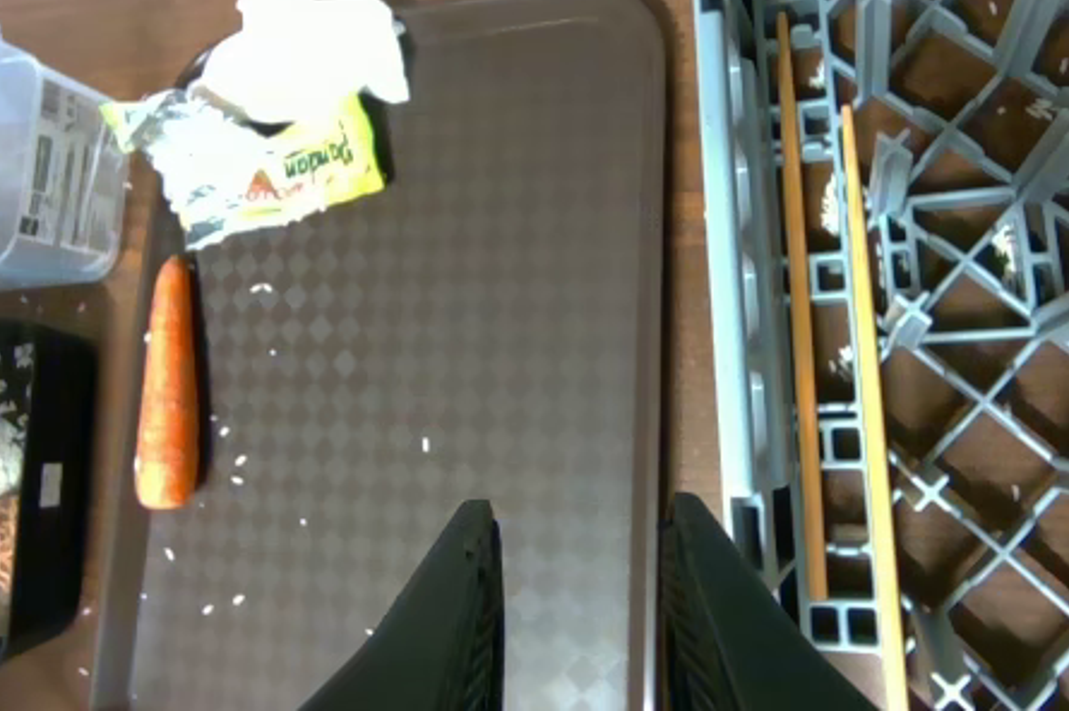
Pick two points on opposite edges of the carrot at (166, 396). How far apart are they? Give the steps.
Real span: about 13.1 cm
Endpoints: (166, 263), (166, 508)
Span in the image = 508 - 263 = 245 px
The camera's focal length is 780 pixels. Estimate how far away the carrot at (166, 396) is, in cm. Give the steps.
Depth = focal length * real span / span in the image = 780 * 13.1 / 245 = 41.7 cm
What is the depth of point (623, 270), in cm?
36.0
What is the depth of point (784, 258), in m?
0.33
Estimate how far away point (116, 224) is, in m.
0.46
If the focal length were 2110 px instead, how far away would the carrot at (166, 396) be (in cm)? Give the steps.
Depth = focal length * real span / span in the image = 2110 * 13.1 / 245 = 112.8 cm
